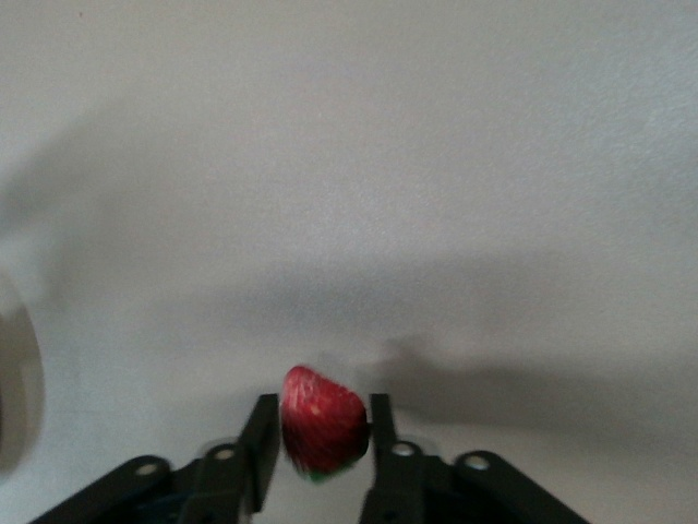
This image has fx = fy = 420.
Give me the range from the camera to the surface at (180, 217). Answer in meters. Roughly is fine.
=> Its depth is about 0.23 m.
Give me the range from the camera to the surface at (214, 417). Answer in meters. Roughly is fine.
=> Its depth is about 0.23 m.
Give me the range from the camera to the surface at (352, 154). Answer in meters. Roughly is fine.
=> Its depth is about 0.18 m.
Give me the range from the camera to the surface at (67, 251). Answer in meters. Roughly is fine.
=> Its depth is about 0.27 m.
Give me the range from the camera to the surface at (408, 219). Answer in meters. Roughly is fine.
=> Its depth is about 0.17 m.
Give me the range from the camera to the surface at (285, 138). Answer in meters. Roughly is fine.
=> Its depth is about 0.19 m.
